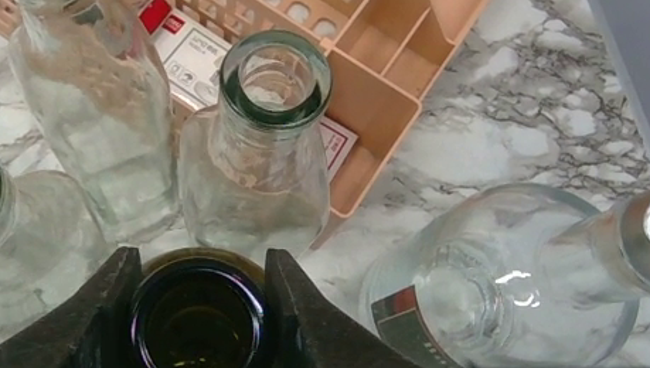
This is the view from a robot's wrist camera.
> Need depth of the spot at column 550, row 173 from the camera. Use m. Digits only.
0.463
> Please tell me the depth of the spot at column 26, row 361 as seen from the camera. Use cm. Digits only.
7.6
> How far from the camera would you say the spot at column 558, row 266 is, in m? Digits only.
0.241
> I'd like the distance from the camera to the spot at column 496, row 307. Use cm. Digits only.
26.9
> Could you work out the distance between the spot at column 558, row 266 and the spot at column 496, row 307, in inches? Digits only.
1.5
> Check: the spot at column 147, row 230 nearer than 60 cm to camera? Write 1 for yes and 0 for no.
1
